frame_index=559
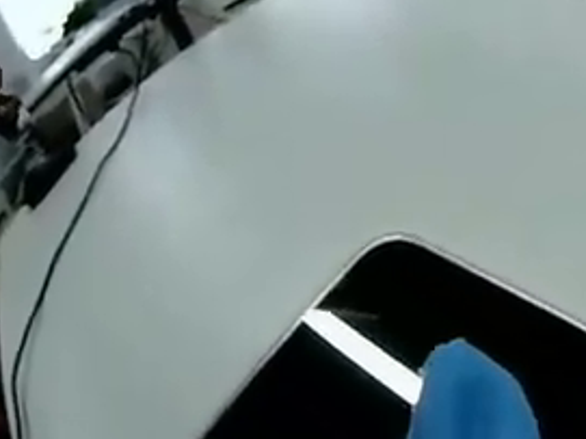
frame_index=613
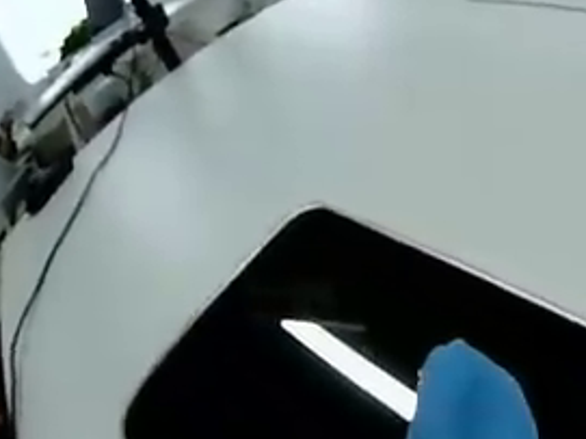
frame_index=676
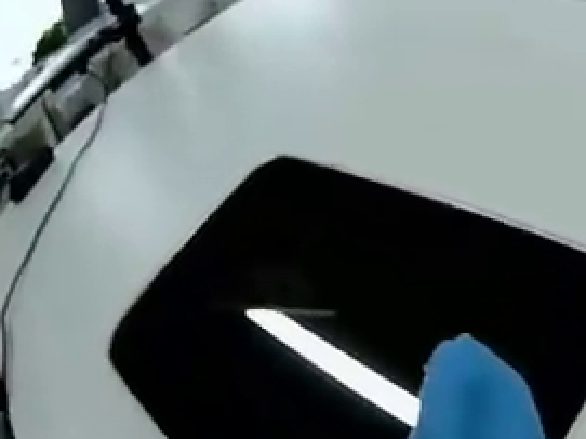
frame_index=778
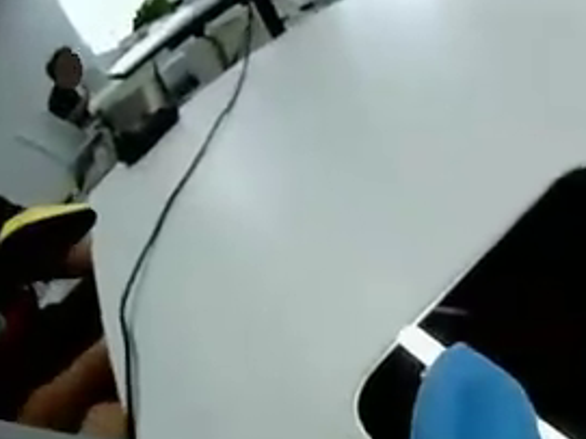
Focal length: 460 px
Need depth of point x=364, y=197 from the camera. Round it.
Around 25cm.
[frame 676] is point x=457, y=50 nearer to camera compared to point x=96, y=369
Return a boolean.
false
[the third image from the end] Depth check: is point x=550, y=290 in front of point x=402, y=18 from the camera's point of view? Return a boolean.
true
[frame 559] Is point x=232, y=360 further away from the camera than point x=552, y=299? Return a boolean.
true
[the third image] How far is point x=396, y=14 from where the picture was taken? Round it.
Estimated at 42cm.
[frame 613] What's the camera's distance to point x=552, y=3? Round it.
It's roughly 36cm from the lens.
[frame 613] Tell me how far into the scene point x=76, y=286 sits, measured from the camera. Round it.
It's about 35cm away.
